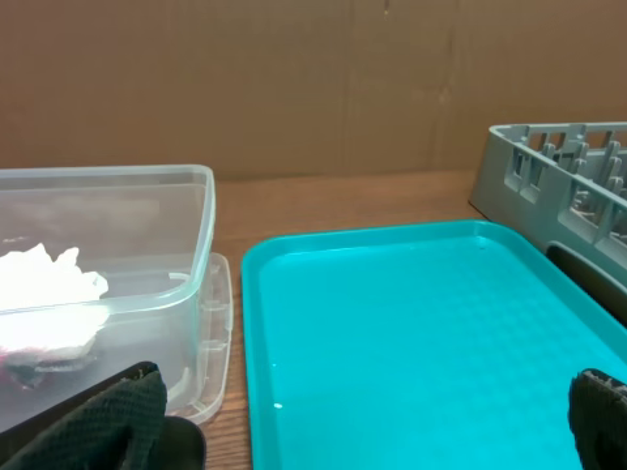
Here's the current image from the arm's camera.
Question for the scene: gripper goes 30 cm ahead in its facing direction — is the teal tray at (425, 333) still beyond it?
no

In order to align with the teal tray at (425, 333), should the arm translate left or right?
right

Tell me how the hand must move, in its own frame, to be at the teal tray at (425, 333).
right by 4.6 cm, down by 15.4 cm and forward by 20.9 cm

